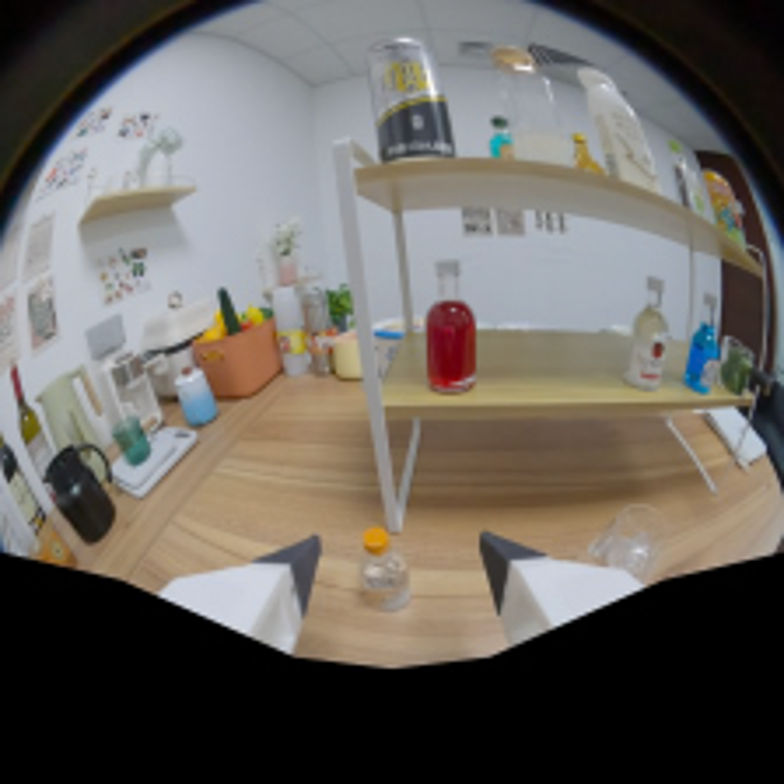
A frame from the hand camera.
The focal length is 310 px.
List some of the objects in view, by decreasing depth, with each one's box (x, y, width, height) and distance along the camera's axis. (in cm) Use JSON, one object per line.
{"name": "orange basket", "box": [192, 318, 92, 81], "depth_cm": 61.0}
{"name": "blue white bottle", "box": [175, 368, 42, 59], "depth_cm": 53.2}
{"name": "white digital scale", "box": [112, 427, 84, 70], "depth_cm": 44.1}
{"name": "wooden two-tier shelf", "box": [336, 140, 427, 392], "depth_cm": 25.0}
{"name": "red liquid bottle", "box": [427, 259, 49, 133], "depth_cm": 21.0}
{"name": "small glass bottle", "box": [360, 528, 50, 84], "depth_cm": 19.2}

